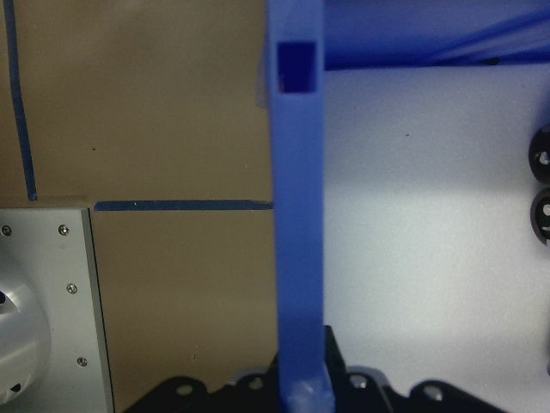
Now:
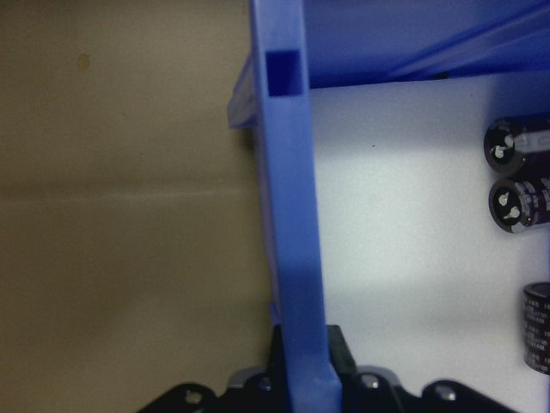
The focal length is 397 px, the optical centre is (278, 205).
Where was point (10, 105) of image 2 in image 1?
out of view
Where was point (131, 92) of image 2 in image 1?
out of view
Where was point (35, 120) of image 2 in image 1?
out of view
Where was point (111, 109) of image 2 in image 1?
out of view
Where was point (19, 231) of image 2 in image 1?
out of view
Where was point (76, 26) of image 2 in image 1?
out of view
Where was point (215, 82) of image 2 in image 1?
out of view
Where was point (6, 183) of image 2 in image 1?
out of view
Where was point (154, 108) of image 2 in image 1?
out of view
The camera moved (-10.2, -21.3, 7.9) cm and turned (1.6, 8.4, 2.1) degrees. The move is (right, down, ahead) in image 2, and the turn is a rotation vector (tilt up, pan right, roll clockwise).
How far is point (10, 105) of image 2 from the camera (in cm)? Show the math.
Match in image 1: out of view, so can't triangulate
Depth by eye ~ 23.4 cm
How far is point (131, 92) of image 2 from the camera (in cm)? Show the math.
Match in image 1: out of view, so can't triangulate
Depth by eye ~ 23.7 cm
